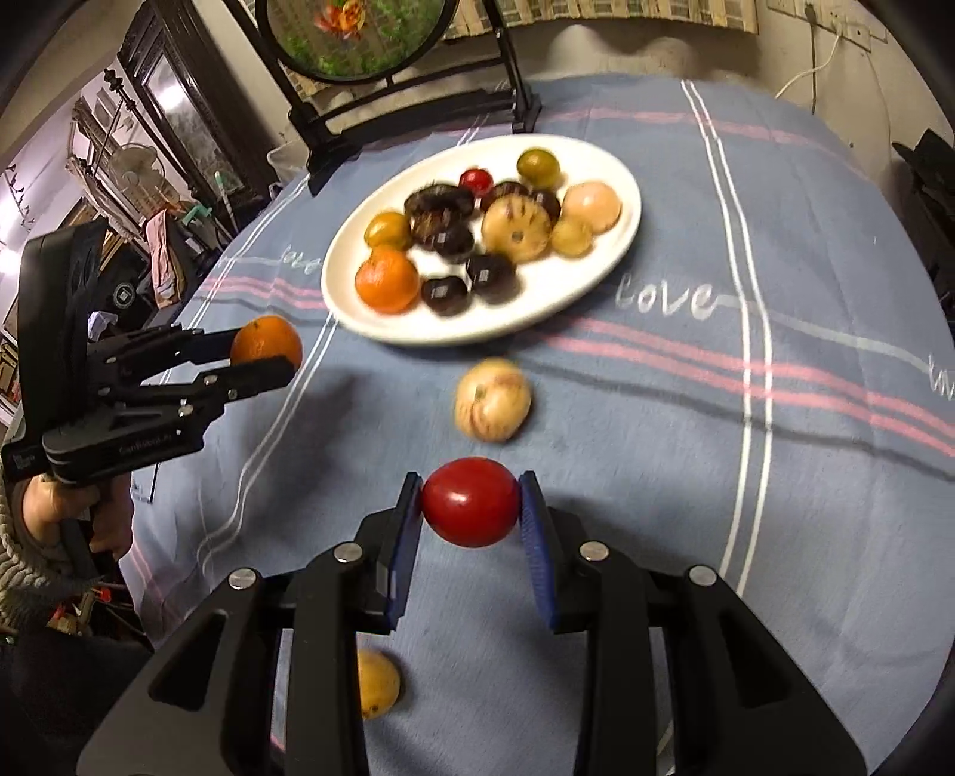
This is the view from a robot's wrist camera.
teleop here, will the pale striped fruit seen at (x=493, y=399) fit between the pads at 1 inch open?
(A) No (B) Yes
(A)
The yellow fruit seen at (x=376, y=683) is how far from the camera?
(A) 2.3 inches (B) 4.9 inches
(B)
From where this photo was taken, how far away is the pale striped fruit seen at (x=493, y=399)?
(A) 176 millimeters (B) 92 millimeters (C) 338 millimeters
(A)
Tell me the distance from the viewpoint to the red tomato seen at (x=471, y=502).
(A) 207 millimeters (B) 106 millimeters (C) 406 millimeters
(B)
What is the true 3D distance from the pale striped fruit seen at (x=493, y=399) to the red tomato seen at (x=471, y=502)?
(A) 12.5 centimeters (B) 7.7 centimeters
(B)
